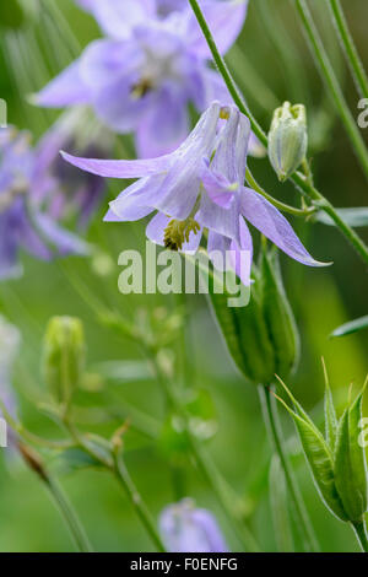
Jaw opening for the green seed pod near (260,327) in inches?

approx. 0.5 inches

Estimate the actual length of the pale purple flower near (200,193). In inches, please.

approx. 1.7 inches

